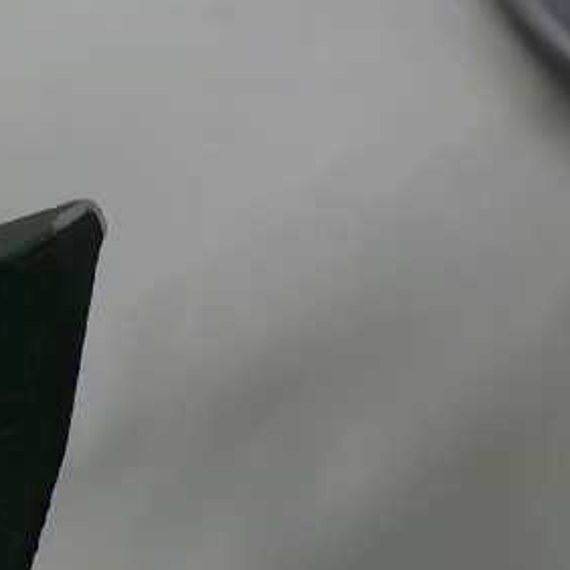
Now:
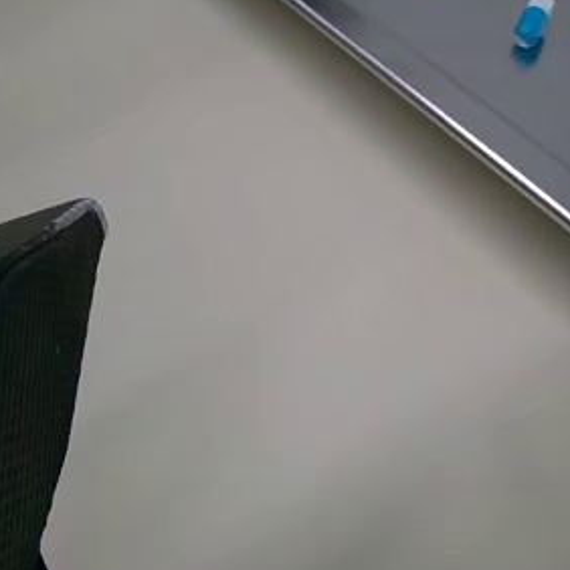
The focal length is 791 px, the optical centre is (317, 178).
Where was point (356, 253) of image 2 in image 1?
out of view
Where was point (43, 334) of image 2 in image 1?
on the gripper
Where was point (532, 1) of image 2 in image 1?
out of view
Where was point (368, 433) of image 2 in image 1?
out of view
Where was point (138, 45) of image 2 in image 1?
out of view
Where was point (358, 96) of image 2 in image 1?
out of view
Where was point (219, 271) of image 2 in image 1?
out of view
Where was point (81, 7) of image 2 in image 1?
out of view
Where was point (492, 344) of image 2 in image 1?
out of view
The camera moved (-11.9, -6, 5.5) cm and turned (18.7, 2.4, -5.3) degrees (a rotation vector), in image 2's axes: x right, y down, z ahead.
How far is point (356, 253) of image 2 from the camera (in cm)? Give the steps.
Same point in image 1: out of view, so can't triangulate
Depth by eye ≈ 18.2 cm
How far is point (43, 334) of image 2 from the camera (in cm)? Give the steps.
Same point in image 1: it moves with the camera, so can't triangulate
Depth by eye ≈ 8.0 cm
